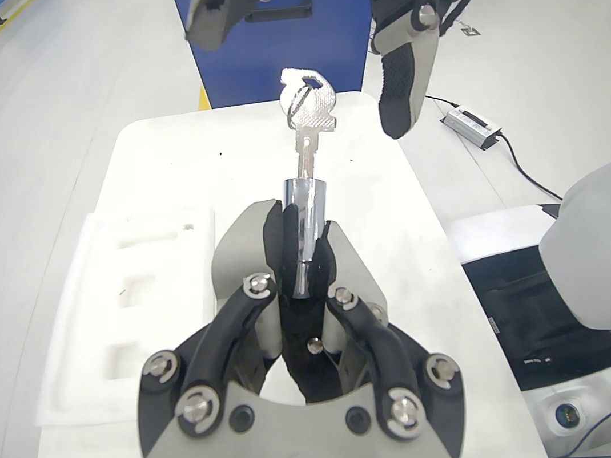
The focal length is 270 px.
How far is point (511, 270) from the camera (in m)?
0.710
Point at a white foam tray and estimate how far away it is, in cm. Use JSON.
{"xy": [139, 292], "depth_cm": 37.7}
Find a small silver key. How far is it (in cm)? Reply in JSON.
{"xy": [306, 106], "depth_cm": 13.0}
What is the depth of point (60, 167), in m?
1.396
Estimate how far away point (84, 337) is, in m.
0.341
